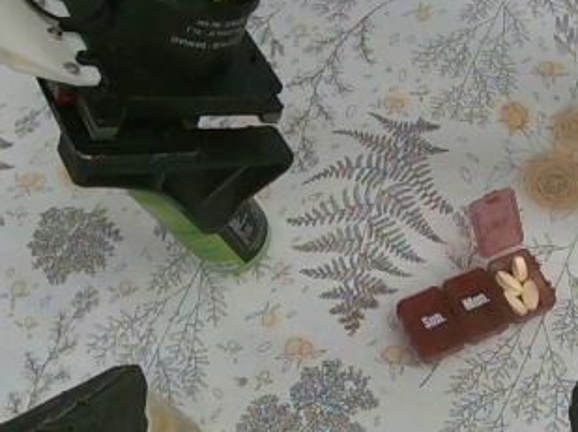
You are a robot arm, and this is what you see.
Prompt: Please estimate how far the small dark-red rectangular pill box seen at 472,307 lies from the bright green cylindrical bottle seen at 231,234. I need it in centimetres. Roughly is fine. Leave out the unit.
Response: 14

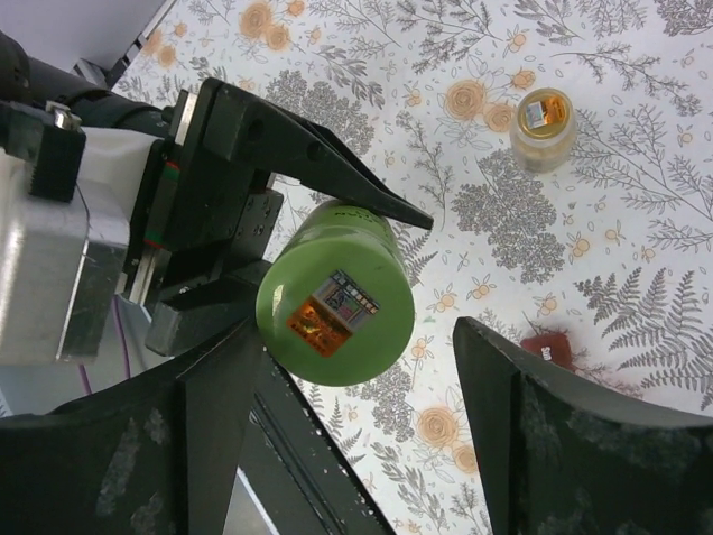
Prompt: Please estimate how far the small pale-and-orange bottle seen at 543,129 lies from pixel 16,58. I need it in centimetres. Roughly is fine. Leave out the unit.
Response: 30

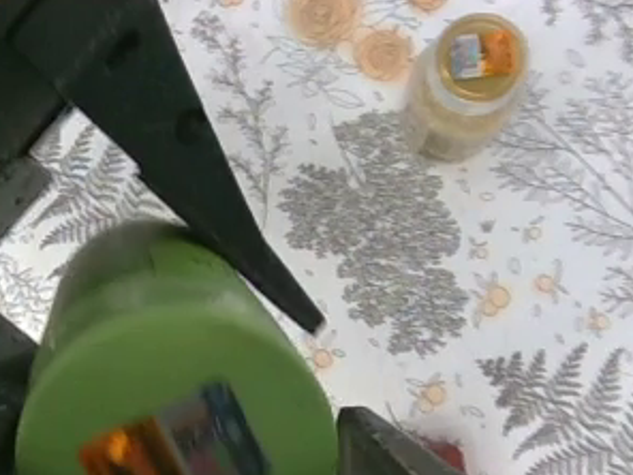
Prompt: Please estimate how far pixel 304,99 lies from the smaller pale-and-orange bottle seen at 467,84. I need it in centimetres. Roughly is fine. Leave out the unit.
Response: 12

